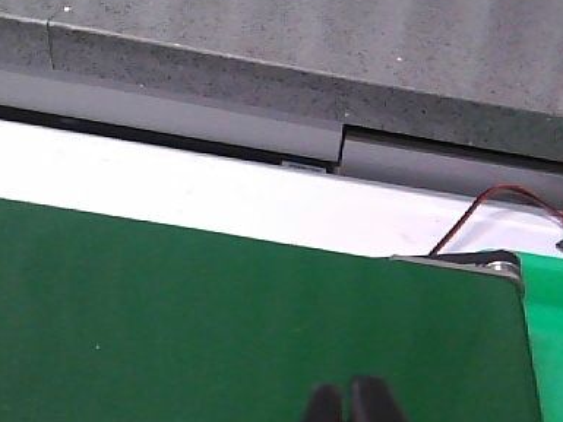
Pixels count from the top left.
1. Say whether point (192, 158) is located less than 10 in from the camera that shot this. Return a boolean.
false
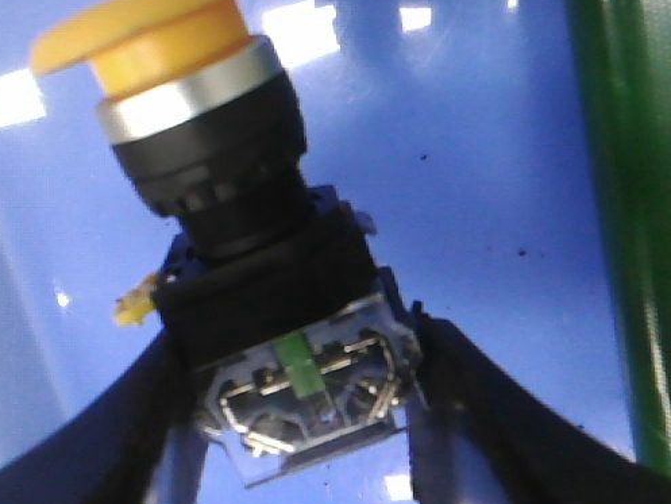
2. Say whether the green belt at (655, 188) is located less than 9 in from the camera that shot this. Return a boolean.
true
